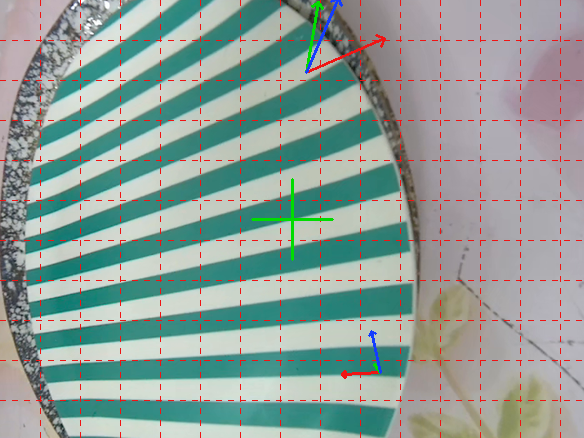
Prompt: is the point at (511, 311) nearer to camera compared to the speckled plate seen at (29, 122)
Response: yes

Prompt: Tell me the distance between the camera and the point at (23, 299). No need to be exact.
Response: The depth is 12 in.

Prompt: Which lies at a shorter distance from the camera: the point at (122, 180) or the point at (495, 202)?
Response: The point at (495, 202) sits closer.

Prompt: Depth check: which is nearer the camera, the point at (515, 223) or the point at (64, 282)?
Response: The point at (515, 223) sits closer.

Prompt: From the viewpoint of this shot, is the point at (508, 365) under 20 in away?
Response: yes

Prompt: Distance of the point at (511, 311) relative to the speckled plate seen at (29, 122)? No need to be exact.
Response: roughly 11 in

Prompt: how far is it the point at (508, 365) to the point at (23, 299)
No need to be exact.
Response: The distance is about 11 in.

